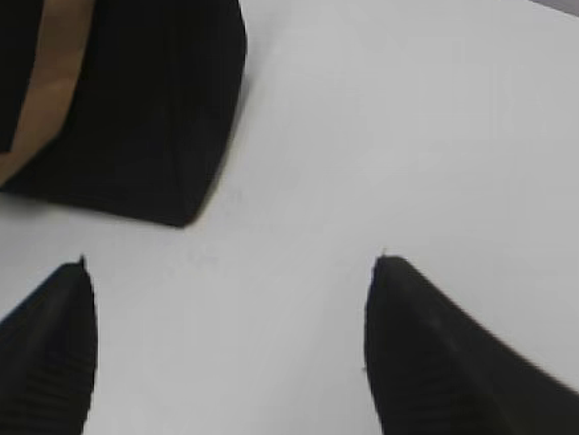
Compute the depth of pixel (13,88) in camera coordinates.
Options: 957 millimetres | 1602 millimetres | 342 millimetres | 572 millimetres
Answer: 342 millimetres
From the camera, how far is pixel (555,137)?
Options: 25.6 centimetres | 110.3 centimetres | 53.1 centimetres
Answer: 53.1 centimetres
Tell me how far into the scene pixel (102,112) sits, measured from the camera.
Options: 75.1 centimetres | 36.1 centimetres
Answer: 36.1 centimetres
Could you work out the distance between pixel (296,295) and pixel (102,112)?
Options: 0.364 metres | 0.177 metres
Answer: 0.177 metres
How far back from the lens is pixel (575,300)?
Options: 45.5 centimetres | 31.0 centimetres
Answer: 45.5 centimetres
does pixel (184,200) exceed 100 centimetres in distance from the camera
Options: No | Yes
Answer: No
